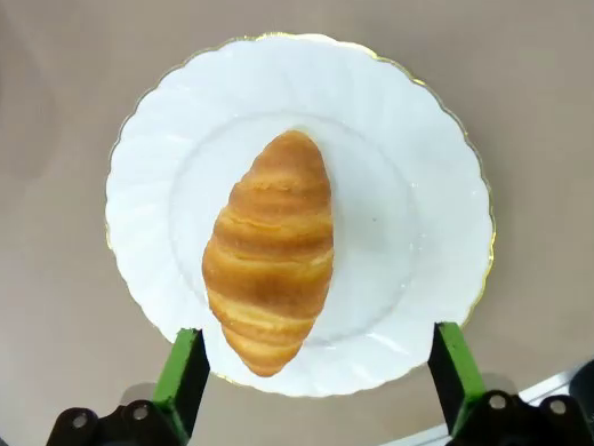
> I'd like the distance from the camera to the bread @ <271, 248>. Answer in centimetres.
Depth: 19.2 centimetres.
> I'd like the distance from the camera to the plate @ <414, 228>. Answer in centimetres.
Depth: 21.1 centimetres.
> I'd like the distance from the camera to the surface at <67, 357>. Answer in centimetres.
Depth: 32.1 centimetres.
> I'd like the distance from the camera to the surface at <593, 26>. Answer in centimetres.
Depth: 15.7 centimetres.
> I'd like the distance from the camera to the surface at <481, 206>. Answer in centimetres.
Depth: 19.4 centimetres.
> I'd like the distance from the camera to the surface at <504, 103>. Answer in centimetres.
Depth: 18.4 centimetres.
